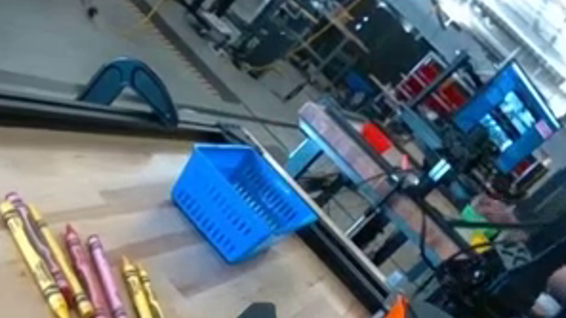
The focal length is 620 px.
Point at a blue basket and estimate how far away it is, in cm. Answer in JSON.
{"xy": [235, 197], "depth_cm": 54.7}
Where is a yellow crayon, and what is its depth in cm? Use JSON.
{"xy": [10, 214], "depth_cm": 37.9}
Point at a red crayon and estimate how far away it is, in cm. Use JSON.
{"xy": [82, 263], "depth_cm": 39.6}
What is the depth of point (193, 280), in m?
0.498
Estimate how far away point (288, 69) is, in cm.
464.2
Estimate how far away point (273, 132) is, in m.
4.250
